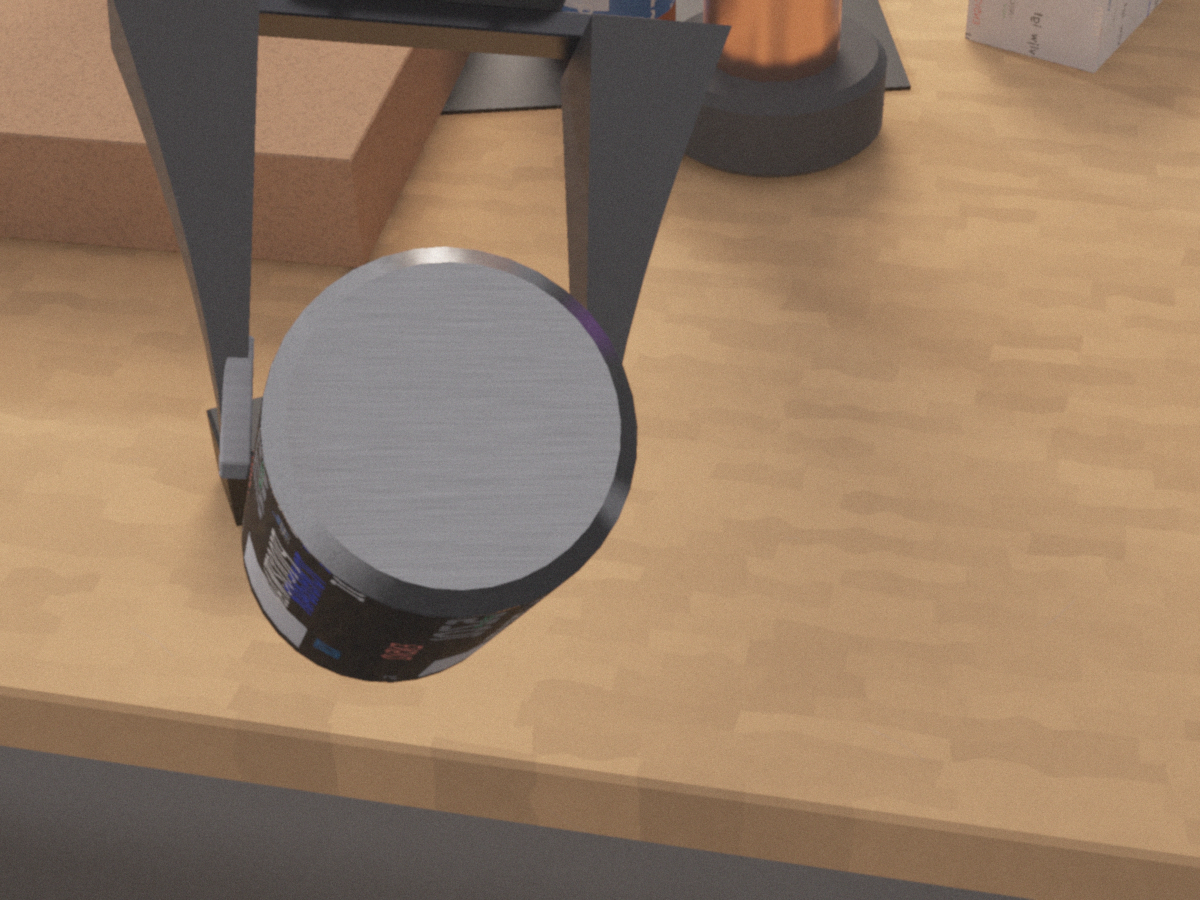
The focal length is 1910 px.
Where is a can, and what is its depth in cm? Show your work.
Position in the image: (431, 461)
Opposite edges: (304, 309), (535, 603)
Span in the image = √((535 − 304)² + (603 − 309)²) = 374 px
Physical span ≈ 6.5 cm
Distance = focal length × physical span ÷ span in the image = 1910 × 6.5 ÷ 374 = 33.2 cm
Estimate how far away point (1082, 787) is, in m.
0.54
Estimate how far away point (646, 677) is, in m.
0.57
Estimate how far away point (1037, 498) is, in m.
0.63
